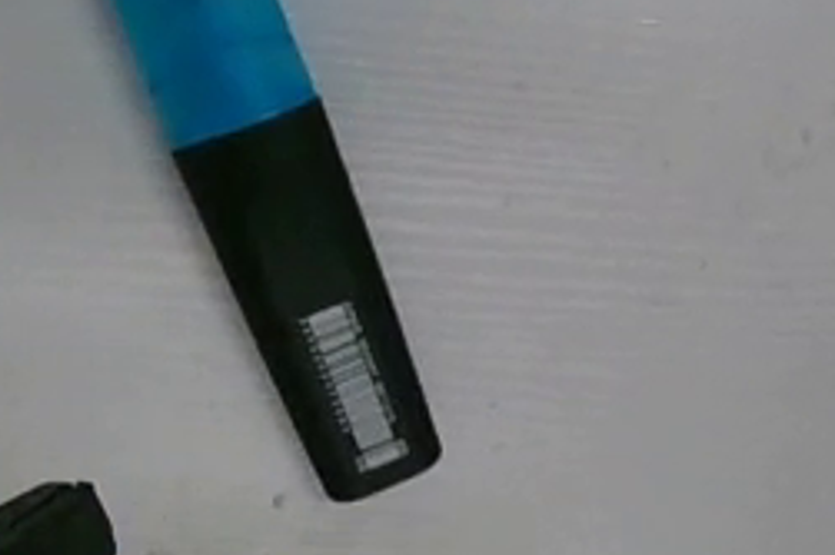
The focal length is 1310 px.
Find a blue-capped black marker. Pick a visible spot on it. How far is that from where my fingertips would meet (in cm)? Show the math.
Where the fingertips would meet: at (493, 507), depth ≈ 14.9 cm
Blue-capped black marker: at (271, 214), depth ≈ 22.4 cm
Forward = object depth − fingertip depth = 22.4 − 14.9 = 7.5 cm
Right of the fingertips ≈ -4.1 cm
Down from the fingertips ≈ -4.2 cm
Straight-line distance = √(forward² + right² + down²) = √(7.5² + (-4.1)² + (-4.2)²) = 9.5 cm
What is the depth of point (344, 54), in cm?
23.6
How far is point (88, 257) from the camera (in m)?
0.231
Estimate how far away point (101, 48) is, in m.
0.224
